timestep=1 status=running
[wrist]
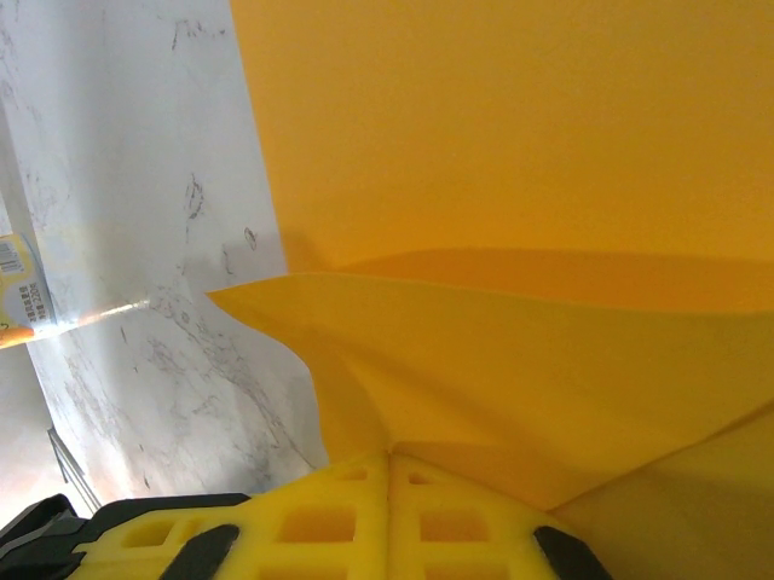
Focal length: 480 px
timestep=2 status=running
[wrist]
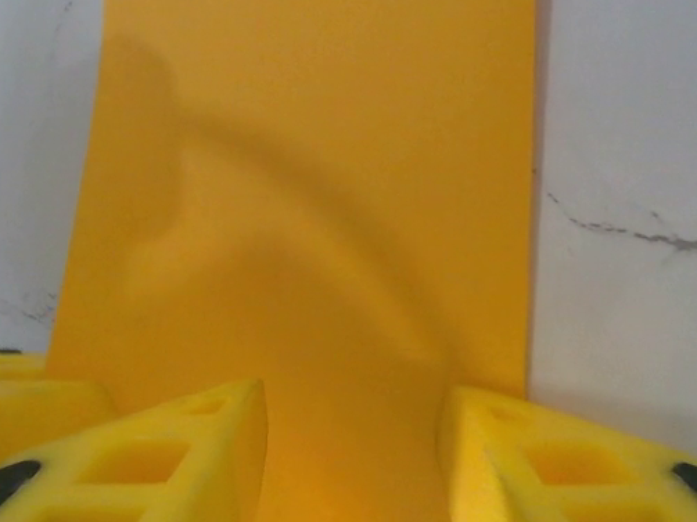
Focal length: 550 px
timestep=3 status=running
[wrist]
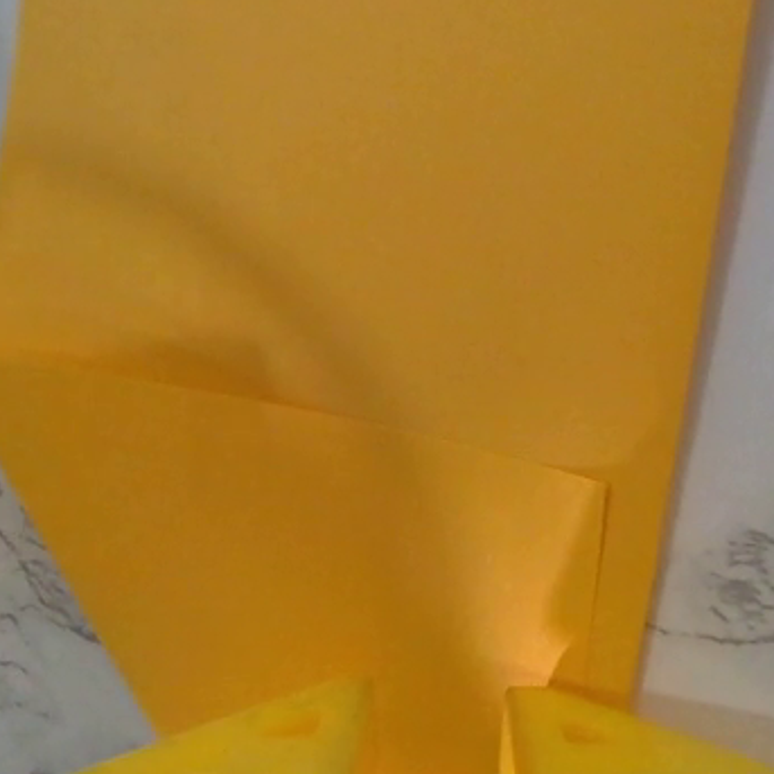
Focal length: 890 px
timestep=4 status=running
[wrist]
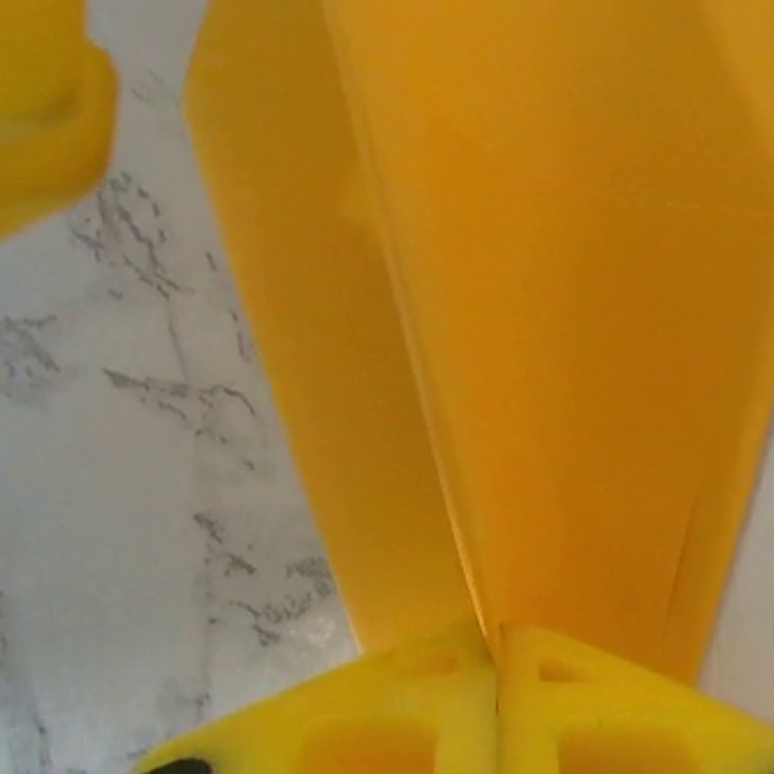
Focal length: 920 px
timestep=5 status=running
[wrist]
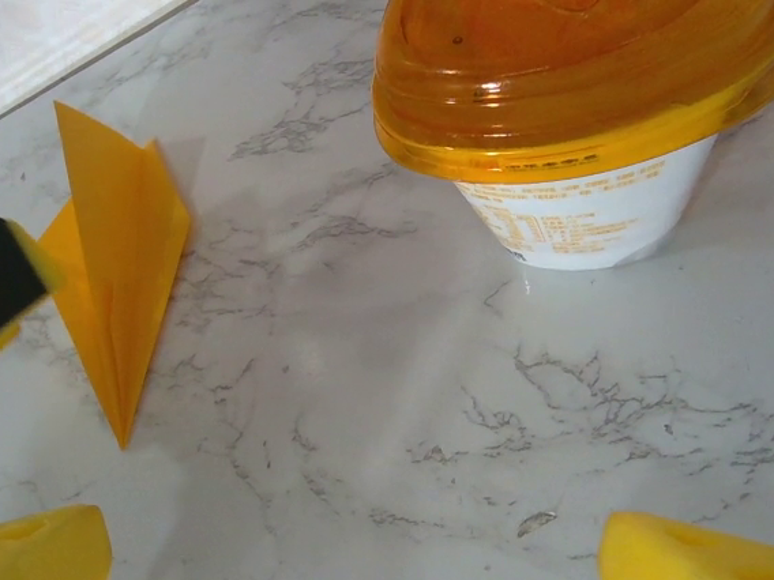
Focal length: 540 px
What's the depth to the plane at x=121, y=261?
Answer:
About 322 millimeters
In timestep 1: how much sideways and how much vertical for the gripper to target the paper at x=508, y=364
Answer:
Right: 16 millimeters, up: 36 millimeters
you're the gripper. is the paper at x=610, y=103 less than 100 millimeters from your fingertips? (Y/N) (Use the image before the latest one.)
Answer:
Y
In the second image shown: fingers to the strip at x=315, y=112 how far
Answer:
About 53 millimeters
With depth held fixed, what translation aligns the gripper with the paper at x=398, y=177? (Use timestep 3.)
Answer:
Left: 5 millimeters, up: 52 millimeters
